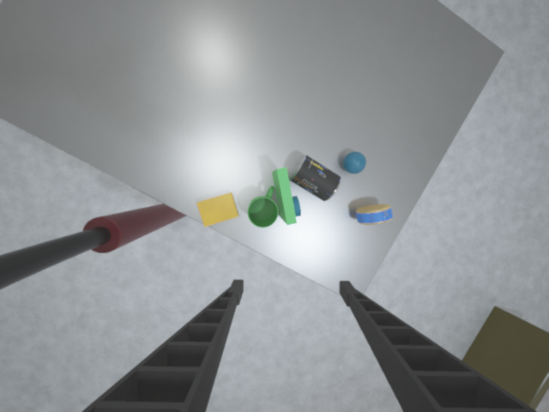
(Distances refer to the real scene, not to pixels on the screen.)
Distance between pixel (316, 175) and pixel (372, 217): 17.1 centimetres
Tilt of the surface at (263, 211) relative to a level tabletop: 0°
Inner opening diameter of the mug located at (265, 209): 6.7 centimetres
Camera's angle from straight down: 8°
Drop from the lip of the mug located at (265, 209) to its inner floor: 8.2 centimetres
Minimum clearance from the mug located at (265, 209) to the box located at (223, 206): 2.6 centimetres
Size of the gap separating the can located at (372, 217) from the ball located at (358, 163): 9.3 centimetres
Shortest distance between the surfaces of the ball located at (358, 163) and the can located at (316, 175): 2.7 centimetres
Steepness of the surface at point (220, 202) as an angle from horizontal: 0°
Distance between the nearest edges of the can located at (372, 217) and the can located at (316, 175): 8.5 centimetres
